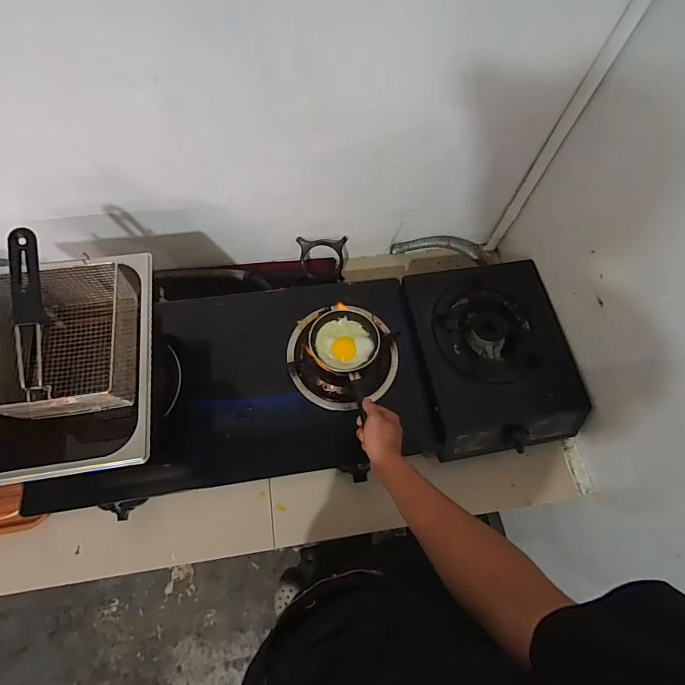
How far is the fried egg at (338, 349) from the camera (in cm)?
72.5
